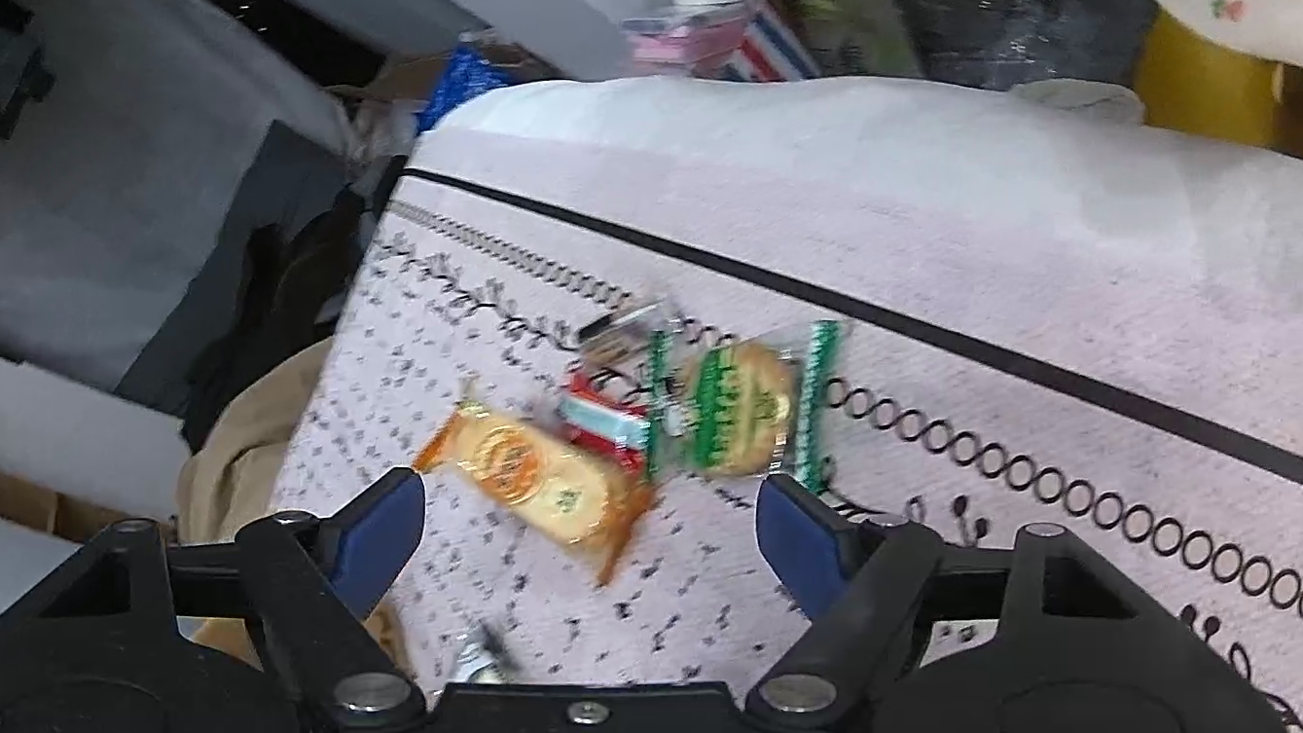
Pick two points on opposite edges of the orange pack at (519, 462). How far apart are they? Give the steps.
Actual size ≈ 8.9 cm
Endpoints: (451, 418), (631, 535)
Size in pixels = √((631 - 451)² + (535 - 418)²) = 215 px
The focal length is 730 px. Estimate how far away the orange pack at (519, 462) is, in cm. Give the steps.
Distance from the camera = focal length · actual size / size in pixels = 730 · 8.9 / 215 = 30.2 cm
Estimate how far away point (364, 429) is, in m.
0.484
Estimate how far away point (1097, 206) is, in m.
0.183
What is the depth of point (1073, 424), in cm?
17.3
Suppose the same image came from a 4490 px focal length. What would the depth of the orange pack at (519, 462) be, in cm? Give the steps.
Distance from the camera = focal length · actual size / size in pixels = 4490 · 8.9 / 215 = 185.9 cm
